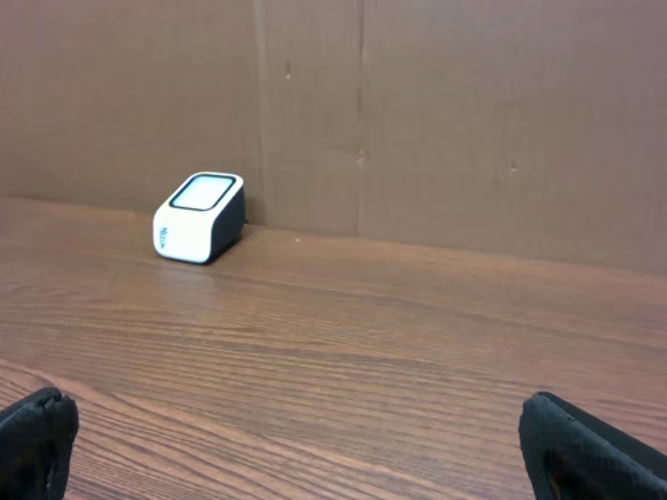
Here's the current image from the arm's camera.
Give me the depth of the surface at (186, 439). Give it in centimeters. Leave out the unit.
32.0

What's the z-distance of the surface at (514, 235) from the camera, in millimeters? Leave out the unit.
597

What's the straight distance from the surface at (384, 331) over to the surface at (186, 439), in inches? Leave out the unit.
8.2

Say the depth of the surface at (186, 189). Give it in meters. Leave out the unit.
0.610

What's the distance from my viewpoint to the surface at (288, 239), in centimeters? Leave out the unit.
65.2

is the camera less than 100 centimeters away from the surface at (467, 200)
yes

